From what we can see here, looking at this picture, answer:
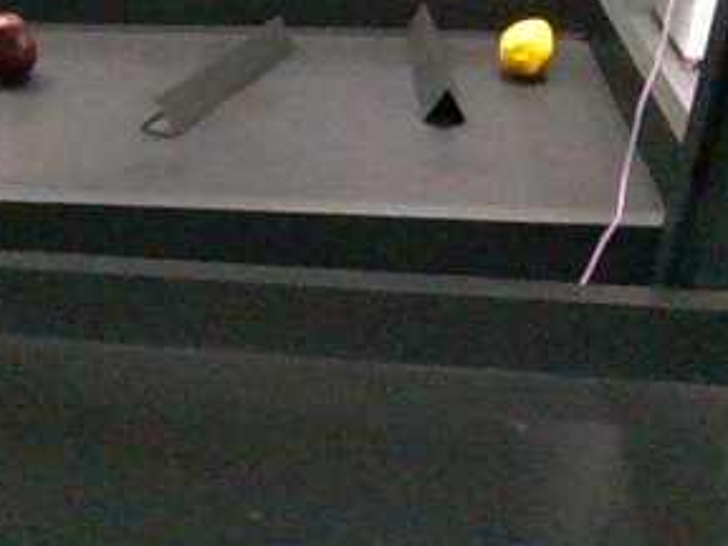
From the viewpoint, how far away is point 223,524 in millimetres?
652

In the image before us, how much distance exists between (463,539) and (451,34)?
101.4cm

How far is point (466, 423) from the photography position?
0.759 metres

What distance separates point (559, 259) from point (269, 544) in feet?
1.266

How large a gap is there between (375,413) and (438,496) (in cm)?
9.7

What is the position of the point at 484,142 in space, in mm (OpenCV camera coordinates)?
(132, -146, 1185)

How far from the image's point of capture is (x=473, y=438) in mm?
745

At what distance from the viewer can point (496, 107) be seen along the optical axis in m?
1.280

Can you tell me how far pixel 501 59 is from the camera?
4.606ft

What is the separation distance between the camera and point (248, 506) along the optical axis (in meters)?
0.668

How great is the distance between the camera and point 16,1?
4.962ft

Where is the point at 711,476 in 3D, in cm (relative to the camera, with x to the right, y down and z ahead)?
(23.9, 14.2, 72.8)

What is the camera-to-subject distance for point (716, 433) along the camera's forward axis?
2.525 ft

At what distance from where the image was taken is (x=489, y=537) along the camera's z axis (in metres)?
0.661

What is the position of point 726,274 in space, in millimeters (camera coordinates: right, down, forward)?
(273, 2, 810)

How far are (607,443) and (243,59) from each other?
31.54 inches
